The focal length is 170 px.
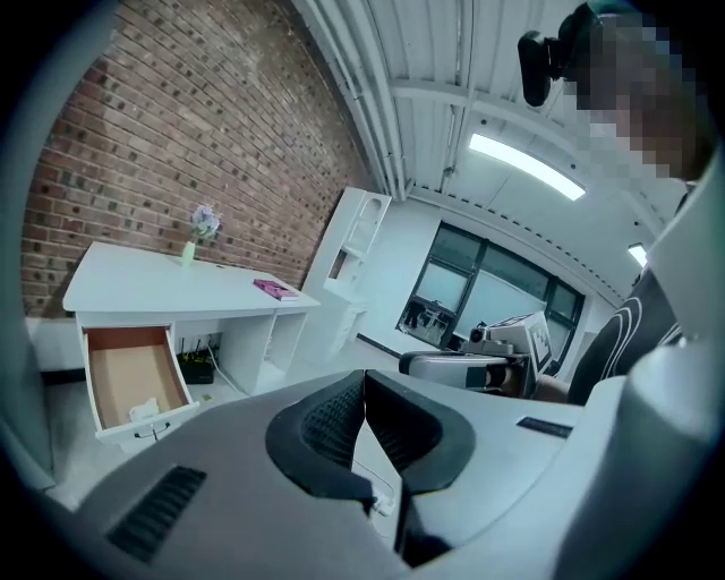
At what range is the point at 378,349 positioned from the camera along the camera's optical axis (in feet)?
9.686

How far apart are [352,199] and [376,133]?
855mm

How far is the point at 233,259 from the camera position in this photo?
3.647 ft

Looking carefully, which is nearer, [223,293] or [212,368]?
[223,293]

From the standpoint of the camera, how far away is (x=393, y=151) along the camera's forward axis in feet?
5.847

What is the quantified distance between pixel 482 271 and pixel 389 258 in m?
1.896

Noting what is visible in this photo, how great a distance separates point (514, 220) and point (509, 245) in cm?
55.2

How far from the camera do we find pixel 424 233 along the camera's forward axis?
9.877ft

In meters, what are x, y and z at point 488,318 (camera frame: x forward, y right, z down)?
(2.909, 2.472, 0.574)

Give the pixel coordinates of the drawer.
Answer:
(114, 380)

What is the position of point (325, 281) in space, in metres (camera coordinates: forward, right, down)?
(1.918, -0.422, -0.093)

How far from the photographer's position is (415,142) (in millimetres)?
1921

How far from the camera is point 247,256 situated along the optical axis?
1216 millimetres

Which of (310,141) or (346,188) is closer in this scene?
(310,141)

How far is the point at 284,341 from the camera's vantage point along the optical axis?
51.83 inches

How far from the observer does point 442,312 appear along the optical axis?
301.3 cm

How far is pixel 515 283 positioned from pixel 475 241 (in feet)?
4.068

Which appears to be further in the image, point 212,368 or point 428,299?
point 428,299
